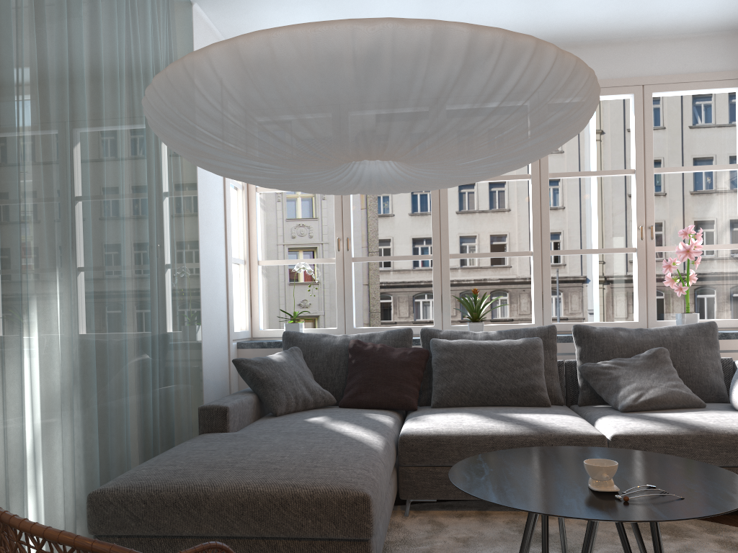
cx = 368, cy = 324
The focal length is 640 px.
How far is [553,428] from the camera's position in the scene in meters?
2.98

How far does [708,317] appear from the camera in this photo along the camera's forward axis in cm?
4784

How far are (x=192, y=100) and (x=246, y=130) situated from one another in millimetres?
157

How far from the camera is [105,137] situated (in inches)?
105

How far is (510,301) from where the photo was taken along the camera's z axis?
57.3 metres

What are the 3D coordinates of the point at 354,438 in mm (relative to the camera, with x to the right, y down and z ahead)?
(-64, 495, 2752)

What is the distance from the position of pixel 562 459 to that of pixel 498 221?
5749cm

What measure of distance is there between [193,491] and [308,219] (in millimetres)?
61631

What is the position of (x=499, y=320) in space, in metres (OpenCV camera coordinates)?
(11.76, -0.39, 57.62)

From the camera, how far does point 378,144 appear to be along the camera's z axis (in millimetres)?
1802

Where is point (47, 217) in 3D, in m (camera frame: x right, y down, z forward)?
(-1.14, -0.38, 2.27)

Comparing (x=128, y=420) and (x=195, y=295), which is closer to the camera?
(x=128, y=420)

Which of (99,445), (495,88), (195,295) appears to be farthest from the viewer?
(195,295)

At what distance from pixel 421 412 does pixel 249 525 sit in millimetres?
1569

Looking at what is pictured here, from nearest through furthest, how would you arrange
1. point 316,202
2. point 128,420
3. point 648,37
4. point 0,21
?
point 0,21 → point 128,420 → point 648,37 → point 316,202

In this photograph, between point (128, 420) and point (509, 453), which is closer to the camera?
point (509, 453)

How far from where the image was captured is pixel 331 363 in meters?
3.84

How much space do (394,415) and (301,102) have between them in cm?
220

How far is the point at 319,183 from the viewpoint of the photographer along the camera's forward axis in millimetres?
2303

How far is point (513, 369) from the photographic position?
360cm

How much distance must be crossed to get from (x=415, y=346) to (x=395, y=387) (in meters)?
0.62

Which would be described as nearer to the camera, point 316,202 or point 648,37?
point 648,37

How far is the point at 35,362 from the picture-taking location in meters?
2.18
